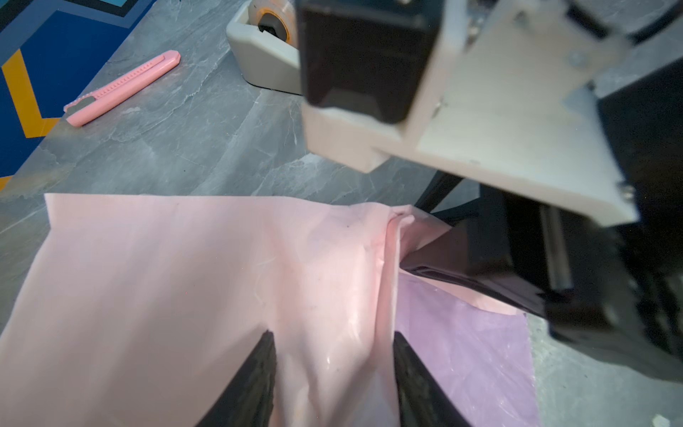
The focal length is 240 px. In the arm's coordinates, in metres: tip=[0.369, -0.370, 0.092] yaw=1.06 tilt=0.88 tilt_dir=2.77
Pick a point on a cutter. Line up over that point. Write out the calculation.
Cutter: at (122, 88)
Going straight down, the gripper lands at: (330, 347)
Gap right in the picture ~ -0.258 m
Gap up in the picture ~ 0.245 m
Picture right, in the arm's axes = (cos(yaw), sin(yaw)) = (cos(1.06), sin(1.06)) = (0.489, 0.872)
Picture up, in the arm's axes = (-sin(yaw), cos(yaw)) = (-0.872, 0.489)
Move = gap right * picture right + gap up * picture up = -0.258 * (0.489, 0.872) + 0.245 * (-0.872, 0.489) = (-0.340, -0.105) m
New position = tip + move = (0.369, -0.370) + (-0.340, -0.105) = (0.029, -0.475) m
Distance to move = sqrt((-0.340)**2 + (-0.105)**2) = 0.356 m
Lined up already (within 0.02 m)? 0.356 >= 0.02, so no
